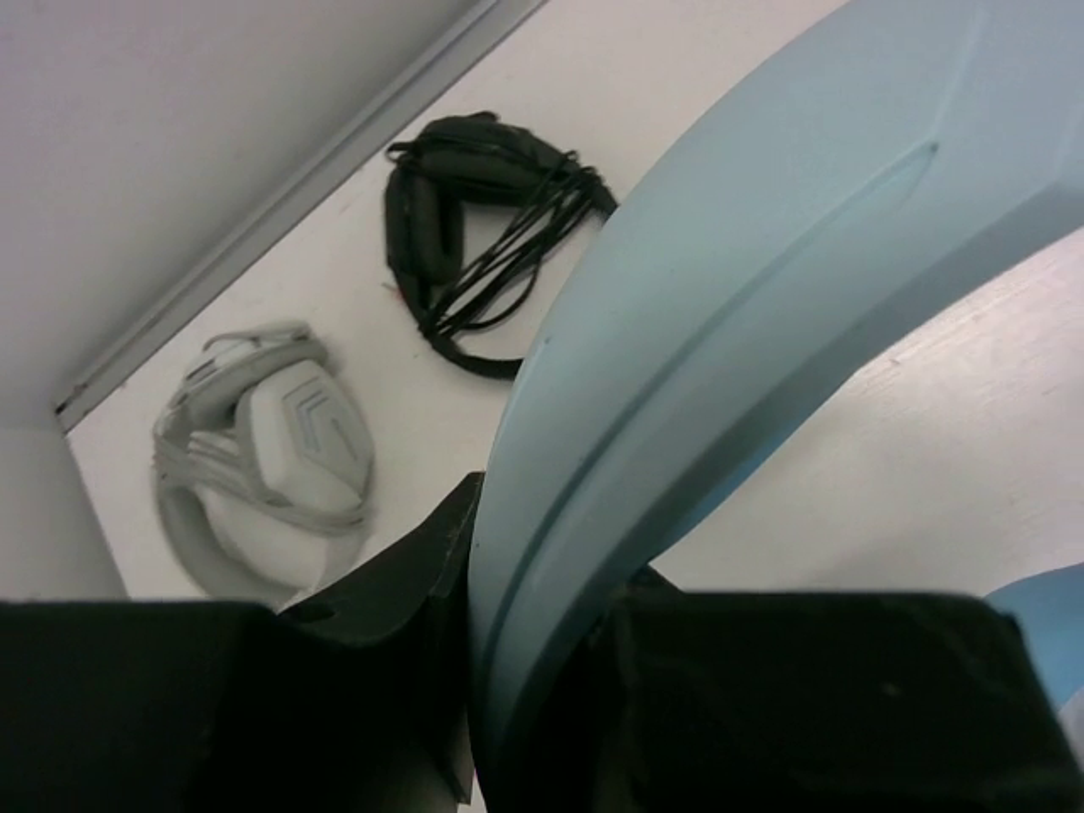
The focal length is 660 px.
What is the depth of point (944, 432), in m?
0.390
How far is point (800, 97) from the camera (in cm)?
7.4
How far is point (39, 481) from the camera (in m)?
0.717
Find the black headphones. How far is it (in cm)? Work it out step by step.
Location: (468, 160)
Endpoints: (416, 321), (529, 132)
Size in pixels = √((529 - 416)² + (321 - 132)²) = 220 px
Actual size ≈ 14.9 cm
Distance from the camera = focal length · actual size / size in pixels = 660 · 14.9 / 220 = 44.7 cm
